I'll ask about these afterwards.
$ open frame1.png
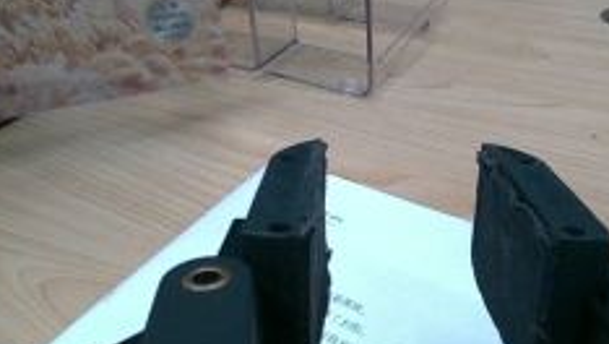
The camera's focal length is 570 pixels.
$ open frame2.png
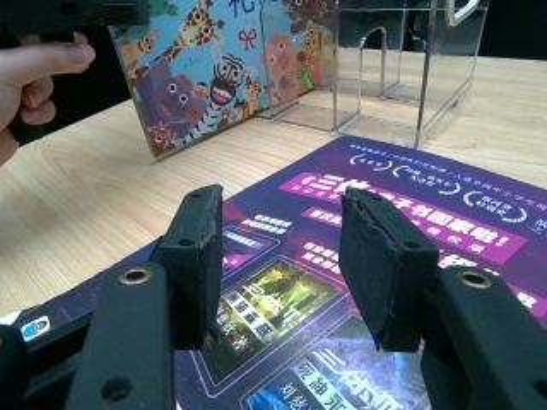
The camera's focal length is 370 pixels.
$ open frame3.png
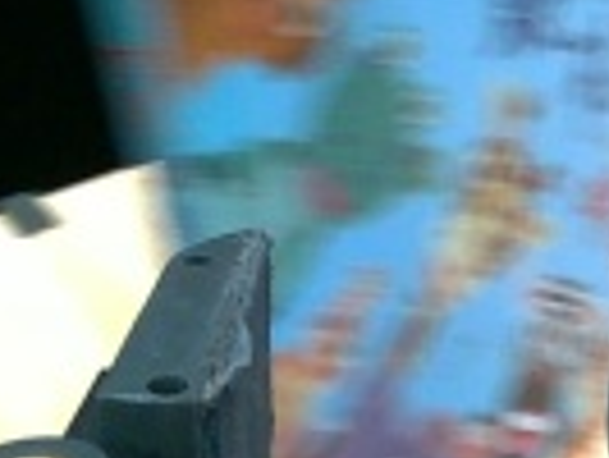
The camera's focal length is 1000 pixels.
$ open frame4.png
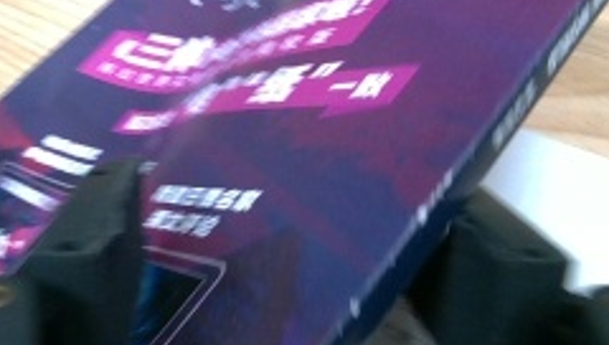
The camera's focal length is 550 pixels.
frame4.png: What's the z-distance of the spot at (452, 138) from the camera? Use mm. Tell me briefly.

86 millimeters or so.

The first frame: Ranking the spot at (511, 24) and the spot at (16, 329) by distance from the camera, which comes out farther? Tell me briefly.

Looks like the spot at (511, 24).

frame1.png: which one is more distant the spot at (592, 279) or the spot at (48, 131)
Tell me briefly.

The farther one is the spot at (48, 131).

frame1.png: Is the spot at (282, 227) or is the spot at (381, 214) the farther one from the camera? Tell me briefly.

The spot at (381, 214) is further away.

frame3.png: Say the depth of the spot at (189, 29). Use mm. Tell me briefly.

Maybe 147 millimeters.

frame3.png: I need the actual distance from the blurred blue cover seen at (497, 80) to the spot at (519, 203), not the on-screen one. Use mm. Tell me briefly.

Roughly 33 millimeters in a straight line.

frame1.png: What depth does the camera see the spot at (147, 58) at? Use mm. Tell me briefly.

It's 310 millimeters away.

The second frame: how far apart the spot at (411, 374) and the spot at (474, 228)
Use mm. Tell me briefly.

They're about 86 millimeters apart.

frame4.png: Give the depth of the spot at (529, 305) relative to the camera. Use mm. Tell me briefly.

It's roughly 78 millimeters from the lens.

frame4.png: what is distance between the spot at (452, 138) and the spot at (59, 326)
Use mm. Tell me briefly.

About 63 millimeters, straight-line.

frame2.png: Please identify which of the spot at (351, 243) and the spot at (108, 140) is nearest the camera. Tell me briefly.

That would be the spot at (351, 243).

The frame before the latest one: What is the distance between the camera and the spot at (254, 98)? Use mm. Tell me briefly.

Close to 156 millimeters.

